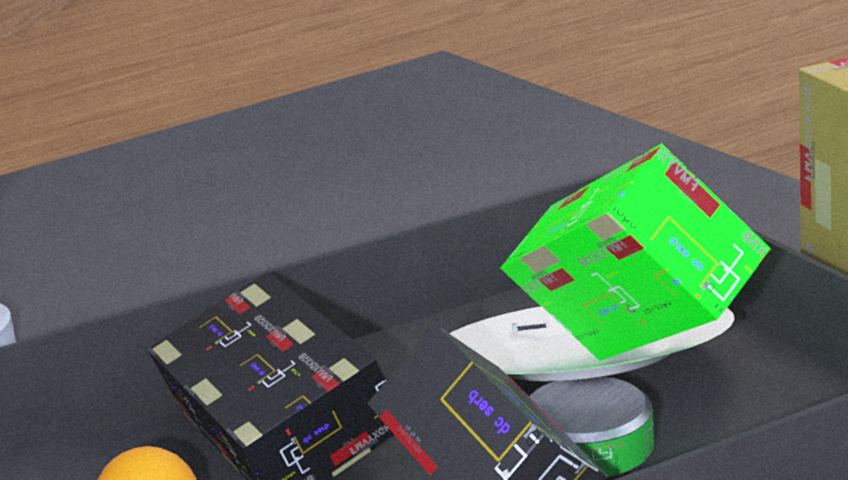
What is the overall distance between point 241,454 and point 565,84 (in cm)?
283.0

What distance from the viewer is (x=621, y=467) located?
1.157m

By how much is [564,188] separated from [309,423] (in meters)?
0.369

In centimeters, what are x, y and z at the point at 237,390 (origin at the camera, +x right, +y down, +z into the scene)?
(-12.0, 9.7, 118.5)

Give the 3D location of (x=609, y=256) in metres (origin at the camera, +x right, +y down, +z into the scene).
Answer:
(0.112, 0.010, 1.113)

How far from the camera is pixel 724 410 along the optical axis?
1.230 m

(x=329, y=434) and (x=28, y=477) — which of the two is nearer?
(x=329, y=434)

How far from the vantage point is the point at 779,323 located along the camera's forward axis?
1.314 meters

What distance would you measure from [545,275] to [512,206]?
0.229m

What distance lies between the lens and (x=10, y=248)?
1.618 m

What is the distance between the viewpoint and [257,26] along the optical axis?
4535mm

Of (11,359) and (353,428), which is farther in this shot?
(11,359)

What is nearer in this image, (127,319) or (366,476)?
(366,476)

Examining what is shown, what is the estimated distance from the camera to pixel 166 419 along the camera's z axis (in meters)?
1.290

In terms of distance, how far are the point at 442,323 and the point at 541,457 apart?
361 millimetres

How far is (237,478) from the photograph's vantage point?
1205 mm

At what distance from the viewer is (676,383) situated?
1.271 meters
